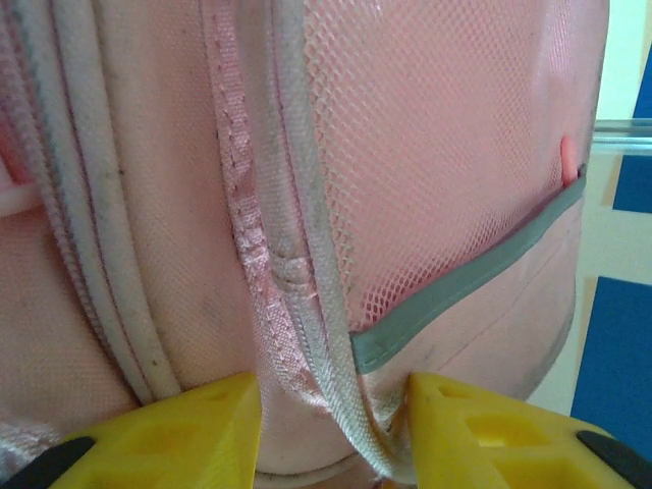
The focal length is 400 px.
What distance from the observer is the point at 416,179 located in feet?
0.295

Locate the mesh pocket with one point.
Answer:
(438, 152)

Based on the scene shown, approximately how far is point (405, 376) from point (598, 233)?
26.28 inches

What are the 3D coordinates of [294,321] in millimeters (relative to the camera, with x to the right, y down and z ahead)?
(-6, 15, 79)

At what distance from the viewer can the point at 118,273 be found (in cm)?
6.4

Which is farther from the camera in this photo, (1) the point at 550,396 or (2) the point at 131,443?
(1) the point at 550,396

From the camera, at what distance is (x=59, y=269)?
0.211 feet

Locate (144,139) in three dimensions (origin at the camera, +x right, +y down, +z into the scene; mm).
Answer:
(-28, -16, 62)

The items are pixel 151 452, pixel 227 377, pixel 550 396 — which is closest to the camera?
pixel 151 452

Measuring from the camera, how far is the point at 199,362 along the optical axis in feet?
0.254

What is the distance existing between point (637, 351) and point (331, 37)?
2.193ft

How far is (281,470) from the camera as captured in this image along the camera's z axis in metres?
0.100

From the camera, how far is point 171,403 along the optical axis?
0.248 feet

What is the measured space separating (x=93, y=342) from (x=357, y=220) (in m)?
0.051

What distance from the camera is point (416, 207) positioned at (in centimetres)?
9.1

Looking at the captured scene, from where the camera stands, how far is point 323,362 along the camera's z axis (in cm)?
8.0

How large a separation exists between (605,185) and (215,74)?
0.745 meters
